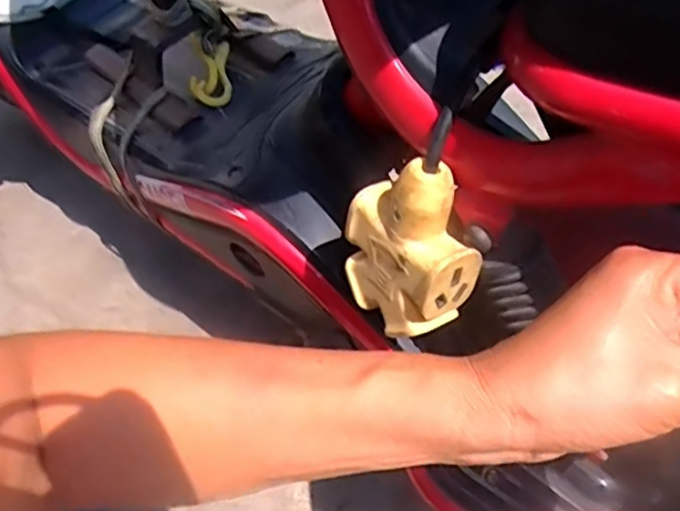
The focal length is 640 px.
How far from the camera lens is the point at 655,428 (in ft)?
0.771

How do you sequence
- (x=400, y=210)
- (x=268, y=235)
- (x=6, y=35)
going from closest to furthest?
(x=400, y=210) < (x=268, y=235) < (x=6, y=35)

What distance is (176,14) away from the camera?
2.058 feet

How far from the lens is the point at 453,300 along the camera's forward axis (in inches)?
15.05

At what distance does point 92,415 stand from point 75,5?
2.126 ft

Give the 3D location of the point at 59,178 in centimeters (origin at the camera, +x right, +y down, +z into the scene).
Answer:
(-49.9, -13.7, 113.7)

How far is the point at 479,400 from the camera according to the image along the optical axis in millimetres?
249

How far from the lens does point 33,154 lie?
1.141 metres

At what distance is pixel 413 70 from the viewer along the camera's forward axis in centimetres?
36.1

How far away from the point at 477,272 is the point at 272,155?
242mm

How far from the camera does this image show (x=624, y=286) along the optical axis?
0.808 ft

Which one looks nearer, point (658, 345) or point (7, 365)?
point (658, 345)

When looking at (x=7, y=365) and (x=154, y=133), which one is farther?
(x=154, y=133)

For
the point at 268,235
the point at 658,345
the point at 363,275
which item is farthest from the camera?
the point at 268,235

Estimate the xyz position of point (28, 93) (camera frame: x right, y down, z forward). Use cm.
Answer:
(-39.6, -20.6, 81.2)

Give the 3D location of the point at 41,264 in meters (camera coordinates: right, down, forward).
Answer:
(-0.459, 0.013, 0.982)

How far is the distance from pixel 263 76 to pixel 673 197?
1.637 ft

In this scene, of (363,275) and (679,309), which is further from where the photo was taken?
(363,275)

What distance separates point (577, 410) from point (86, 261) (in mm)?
871

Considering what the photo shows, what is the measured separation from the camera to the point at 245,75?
27.23 inches

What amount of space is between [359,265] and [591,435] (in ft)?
0.676

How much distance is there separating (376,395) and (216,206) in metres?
0.314

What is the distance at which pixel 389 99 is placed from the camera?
37.3 cm
